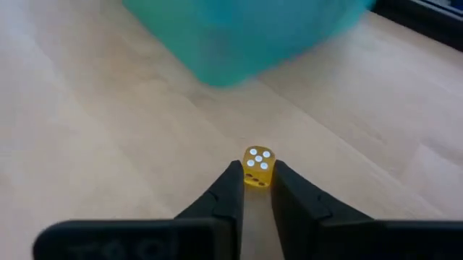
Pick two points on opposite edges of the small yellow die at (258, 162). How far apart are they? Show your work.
True size ~ 1.8 cm
Endpoints: (254, 186), (261, 147)
Size in pixels = sqrt((261 - 254)**2 + (186 - 147)**2) = 40 px
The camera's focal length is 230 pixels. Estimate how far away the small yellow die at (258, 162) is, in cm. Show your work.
Distance from the camera = focal length * true size / size in pixels = 230 * 1.8 / 40 = 10.3 cm
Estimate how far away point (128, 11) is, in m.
0.195
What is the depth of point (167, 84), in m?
0.149
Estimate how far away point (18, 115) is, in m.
0.125
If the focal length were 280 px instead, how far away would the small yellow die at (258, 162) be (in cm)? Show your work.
Distance from the camera = focal length * true size / size in pixels = 280 * 1.8 / 40 = 12.6 cm
